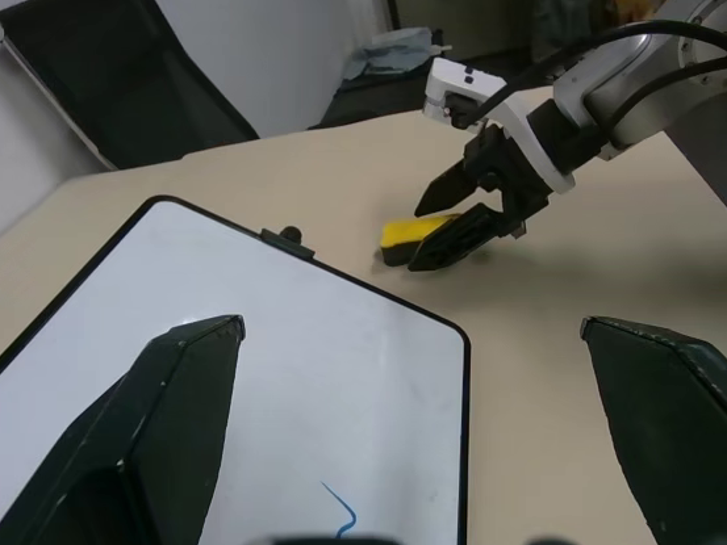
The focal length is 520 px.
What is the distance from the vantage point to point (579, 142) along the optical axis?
306mm

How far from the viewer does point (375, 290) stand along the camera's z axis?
0.296 meters

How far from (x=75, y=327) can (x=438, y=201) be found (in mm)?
290

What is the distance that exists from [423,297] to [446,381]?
102 millimetres

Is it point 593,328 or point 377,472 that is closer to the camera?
point 593,328

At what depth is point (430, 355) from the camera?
11.08 inches

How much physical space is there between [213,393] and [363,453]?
0.147 meters

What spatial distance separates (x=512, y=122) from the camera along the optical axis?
312 millimetres

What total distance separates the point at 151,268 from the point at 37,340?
0.058 meters

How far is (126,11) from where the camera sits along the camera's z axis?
2.915 feet

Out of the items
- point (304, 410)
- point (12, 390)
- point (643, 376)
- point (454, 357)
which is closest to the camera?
point (643, 376)

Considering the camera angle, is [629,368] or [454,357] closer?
[629,368]

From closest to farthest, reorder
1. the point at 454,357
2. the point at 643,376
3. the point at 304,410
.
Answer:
the point at 643,376 < the point at 304,410 < the point at 454,357

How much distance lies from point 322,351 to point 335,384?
0.019 m

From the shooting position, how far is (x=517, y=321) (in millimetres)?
328

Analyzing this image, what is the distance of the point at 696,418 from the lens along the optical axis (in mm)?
68

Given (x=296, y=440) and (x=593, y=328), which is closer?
(x=593, y=328)

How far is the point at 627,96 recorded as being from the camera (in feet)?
0.935

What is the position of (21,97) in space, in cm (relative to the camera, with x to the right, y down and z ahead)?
(-49.9, -25.6, 76.4)

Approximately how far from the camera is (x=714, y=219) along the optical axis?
14.39 inches

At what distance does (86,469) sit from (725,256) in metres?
0.388

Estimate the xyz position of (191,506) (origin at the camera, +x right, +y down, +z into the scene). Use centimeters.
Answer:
(-2.5, 3.4, 7.3)

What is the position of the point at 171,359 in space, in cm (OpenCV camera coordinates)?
(-2.7, 1.2, 7.2)
